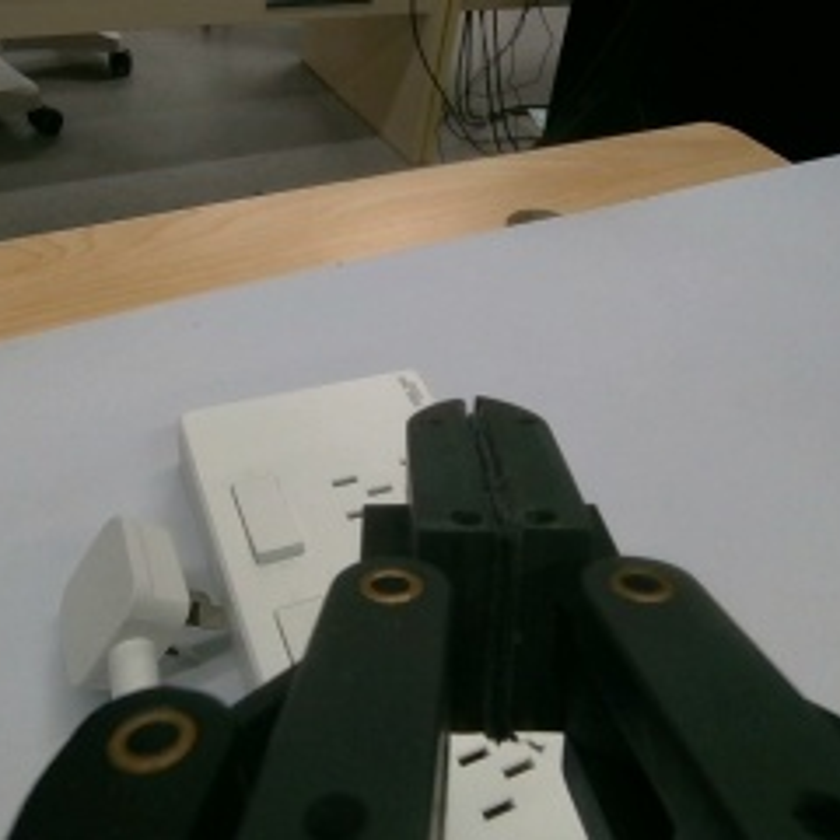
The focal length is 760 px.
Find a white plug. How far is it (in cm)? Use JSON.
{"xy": [127, 600], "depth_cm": 18.1}
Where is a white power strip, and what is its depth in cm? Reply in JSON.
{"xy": [292, 456], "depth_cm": 23.7}
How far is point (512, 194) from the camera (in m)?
0.458
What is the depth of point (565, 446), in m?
0.291
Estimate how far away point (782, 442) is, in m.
0.309
